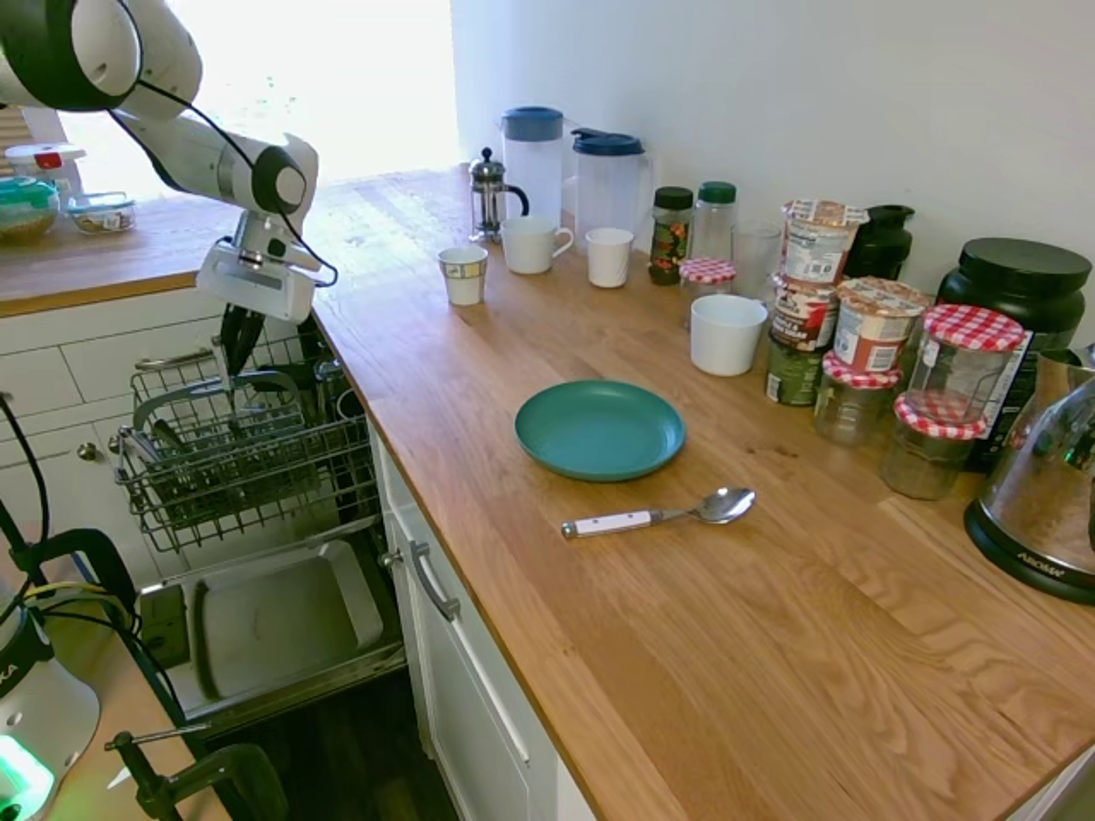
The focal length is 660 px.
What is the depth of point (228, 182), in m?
0.841
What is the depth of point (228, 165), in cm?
83.4
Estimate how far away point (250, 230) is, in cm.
92.7
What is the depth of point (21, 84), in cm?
47.2
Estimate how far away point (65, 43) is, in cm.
45.2
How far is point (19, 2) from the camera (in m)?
0.438
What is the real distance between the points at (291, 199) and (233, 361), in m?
0.250
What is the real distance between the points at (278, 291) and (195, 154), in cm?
19.3
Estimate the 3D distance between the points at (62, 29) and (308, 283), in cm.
49.8
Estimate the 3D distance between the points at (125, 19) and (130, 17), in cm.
0.9
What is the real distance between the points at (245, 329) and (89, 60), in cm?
51.9
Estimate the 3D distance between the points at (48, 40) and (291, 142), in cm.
48.6
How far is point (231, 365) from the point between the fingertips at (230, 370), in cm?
2.0
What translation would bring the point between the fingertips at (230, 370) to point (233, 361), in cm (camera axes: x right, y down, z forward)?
1.3, -1.1, -1.6
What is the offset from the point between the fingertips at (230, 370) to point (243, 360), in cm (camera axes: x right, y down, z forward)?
2.2, -1.5, -0.3
